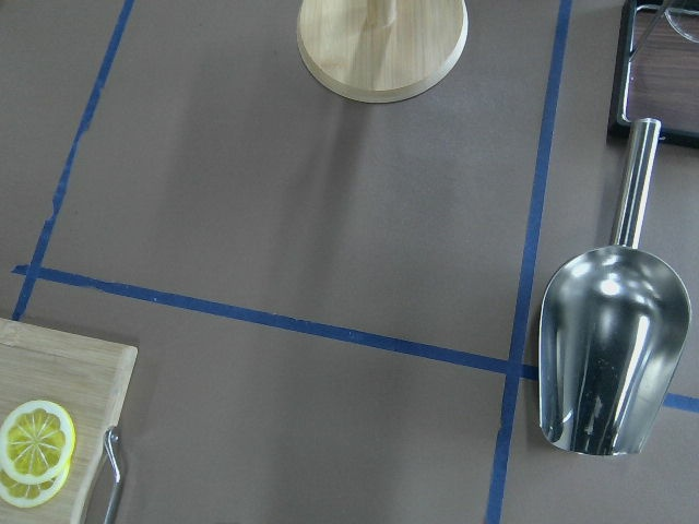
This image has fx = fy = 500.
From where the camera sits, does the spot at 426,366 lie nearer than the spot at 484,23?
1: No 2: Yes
2
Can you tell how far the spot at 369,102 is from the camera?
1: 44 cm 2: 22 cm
1
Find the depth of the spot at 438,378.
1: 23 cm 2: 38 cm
2
